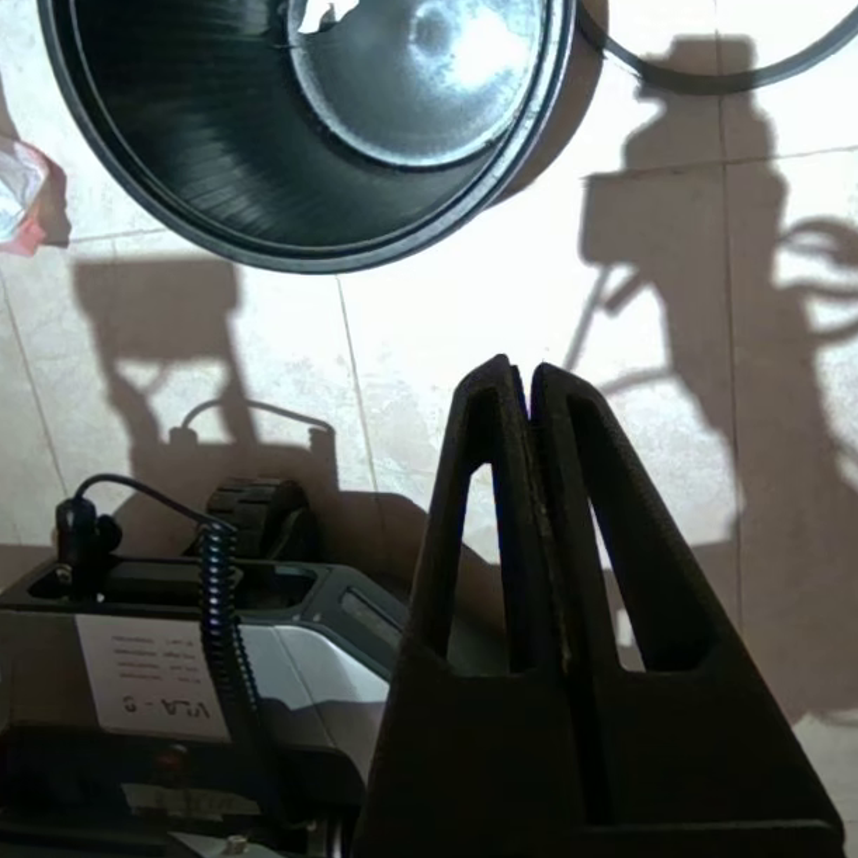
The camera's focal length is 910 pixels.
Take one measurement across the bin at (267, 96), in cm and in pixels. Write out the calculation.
True size ≈ 24.3 cm
Edges: (65, 96), (558, 96)
Size in pixels = 558 - 65 = 493 px
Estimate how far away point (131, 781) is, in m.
0.64
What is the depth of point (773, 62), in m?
0.64
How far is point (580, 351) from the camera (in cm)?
73.2
